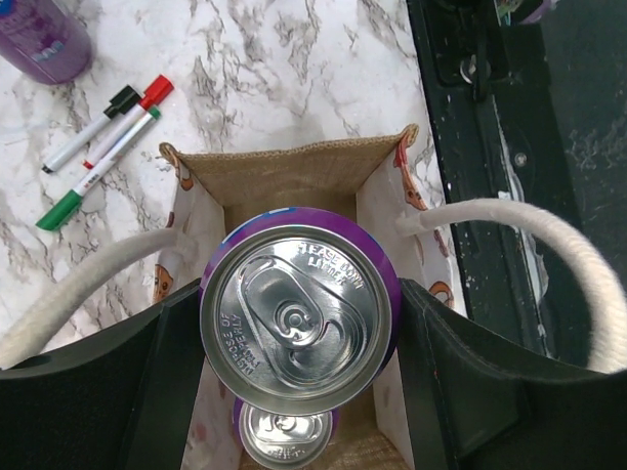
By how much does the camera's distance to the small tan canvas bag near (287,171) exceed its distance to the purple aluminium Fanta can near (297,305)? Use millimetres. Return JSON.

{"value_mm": 140}

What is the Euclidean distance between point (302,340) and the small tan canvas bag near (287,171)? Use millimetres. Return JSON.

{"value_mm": 158}

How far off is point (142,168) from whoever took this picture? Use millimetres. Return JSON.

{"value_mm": 359}

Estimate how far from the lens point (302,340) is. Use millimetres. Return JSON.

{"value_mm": 112}

